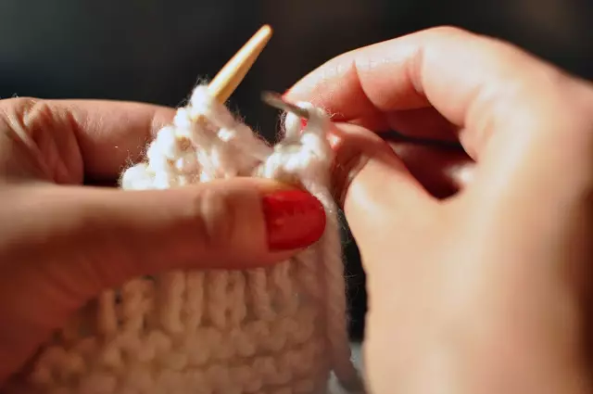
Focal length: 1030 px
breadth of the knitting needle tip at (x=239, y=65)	0.5 cm
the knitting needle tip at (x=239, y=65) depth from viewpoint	24.3 cm
